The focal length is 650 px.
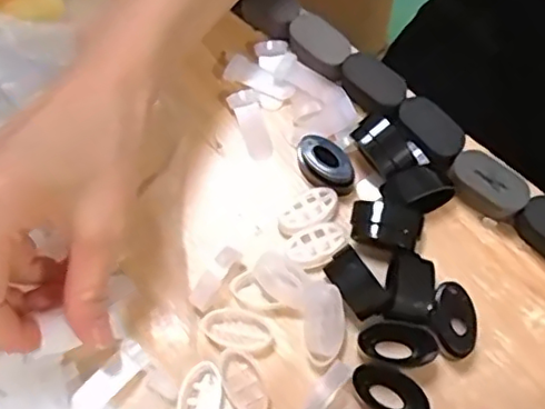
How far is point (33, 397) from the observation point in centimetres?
29.5

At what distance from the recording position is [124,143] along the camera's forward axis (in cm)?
26.8

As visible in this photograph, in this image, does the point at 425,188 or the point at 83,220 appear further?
the point at 425,188

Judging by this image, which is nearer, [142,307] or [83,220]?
[83,220]

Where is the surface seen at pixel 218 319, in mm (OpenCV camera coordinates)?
(-26, 54, 309)

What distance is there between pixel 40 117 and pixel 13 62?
0.094m

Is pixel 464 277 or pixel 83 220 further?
pixel 464 277

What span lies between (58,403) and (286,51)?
0.705 ft

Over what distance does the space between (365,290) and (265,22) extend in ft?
0.508

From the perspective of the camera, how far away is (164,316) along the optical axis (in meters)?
0.311

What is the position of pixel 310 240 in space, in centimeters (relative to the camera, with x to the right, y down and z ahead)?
(1.8, 1.7, 31.6)

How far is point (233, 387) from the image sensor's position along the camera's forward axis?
300 millimetres

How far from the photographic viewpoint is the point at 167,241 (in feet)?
1.067

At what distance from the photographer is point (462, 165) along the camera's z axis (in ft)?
1.023

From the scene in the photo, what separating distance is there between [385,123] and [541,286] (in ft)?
0.352

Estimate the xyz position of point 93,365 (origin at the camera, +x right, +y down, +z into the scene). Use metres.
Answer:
(-0.084, 0.075, 0.305)

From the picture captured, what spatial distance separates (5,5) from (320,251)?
215 millimetres

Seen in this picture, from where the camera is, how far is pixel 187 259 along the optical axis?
0.324 m

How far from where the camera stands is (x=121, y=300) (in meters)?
0.313

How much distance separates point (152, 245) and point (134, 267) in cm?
1.4

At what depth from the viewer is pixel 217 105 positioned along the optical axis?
35.7 cm
